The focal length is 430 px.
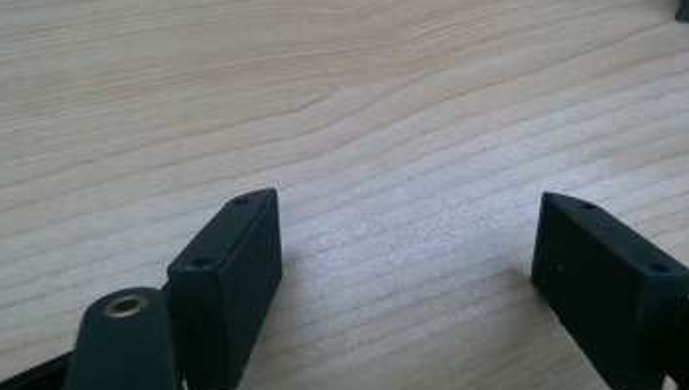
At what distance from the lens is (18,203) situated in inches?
4.87

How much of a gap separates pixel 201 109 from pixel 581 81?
12.6cm

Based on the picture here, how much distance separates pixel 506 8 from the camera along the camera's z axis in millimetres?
159

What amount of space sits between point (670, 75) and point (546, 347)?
4.26 inches

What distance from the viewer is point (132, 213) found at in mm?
121

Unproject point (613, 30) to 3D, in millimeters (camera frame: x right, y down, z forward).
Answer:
(99, -61, 152)

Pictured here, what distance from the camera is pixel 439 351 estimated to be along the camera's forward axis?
0.099m

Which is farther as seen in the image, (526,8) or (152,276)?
(526,8)

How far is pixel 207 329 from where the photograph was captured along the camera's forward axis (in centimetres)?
6.7

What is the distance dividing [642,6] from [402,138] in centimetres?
11.5

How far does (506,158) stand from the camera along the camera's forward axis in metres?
0.125

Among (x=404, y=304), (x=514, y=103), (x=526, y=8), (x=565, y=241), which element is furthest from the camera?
(x=526, y=8)

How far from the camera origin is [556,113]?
0.438 feet

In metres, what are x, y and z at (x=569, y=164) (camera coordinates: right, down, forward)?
(0.067, -0.009, 0.124)

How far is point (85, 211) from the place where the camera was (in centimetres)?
12.2

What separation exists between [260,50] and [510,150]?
91 millimetres

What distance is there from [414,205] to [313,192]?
29 mm

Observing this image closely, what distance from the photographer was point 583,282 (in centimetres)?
7.4

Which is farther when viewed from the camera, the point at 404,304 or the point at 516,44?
the point at 516,44

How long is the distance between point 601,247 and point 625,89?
0.096m

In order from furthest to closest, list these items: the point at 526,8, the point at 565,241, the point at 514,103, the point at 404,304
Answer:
the point at 526,8, the point at 514,103, the point at 404,304, the point at 565,241

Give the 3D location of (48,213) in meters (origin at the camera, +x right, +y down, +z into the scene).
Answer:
(-0.082, 0.005, 0.122)

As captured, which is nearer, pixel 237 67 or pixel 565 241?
pixel 565 241
